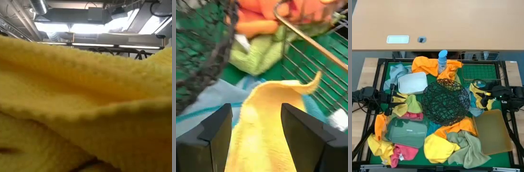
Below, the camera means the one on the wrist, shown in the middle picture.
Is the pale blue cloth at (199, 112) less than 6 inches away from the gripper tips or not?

Yes

